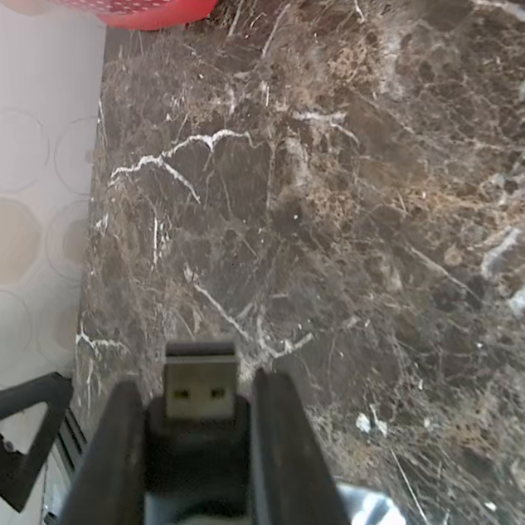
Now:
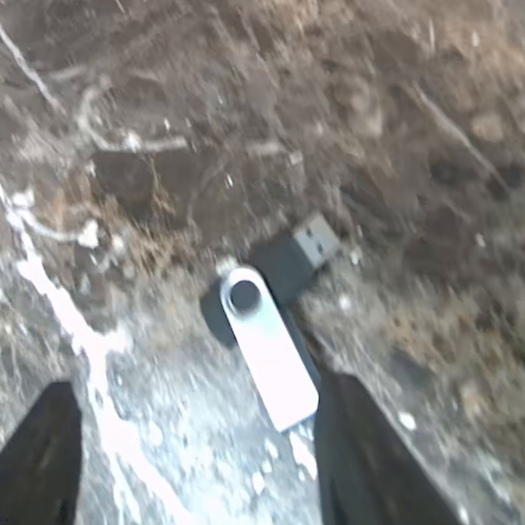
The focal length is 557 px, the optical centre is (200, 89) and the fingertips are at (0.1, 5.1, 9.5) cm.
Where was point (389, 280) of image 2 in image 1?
[443, 396]
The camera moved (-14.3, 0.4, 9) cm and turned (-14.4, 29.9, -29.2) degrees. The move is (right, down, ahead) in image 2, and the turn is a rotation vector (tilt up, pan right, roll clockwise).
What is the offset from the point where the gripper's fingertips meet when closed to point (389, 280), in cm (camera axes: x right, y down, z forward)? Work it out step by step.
In image 1: (443, 396)
Lens distortion: small
With the camera's turn undone = (443, 396) rotated by (14.4, -29.9, 29.2) degrees = (16, 230)
Disparity in x = 16 − 389 = -373 px
Pixels from centre = 16 − 200 = -184 px
Depth = (focal length × move right − pixels from centre × move ahead) / disparity = (557 × (-14.3) − (-184) × 9) / (-373) = (-7965.1 − (-1656)) / (-373) = -6309.1 / (-373) = 16.9 cm
Right of the camera ≈ 5.7 cm
Down from the camera ≈ 5.4 cm
From the fingertips = (right, down, depth) − fingertips = (5.7, 5.4, 16.9) − (0.1, 5.1, 9.5) = (5.6, 0.3, 7.4) cm
Would closing now pinch that exact spot? no
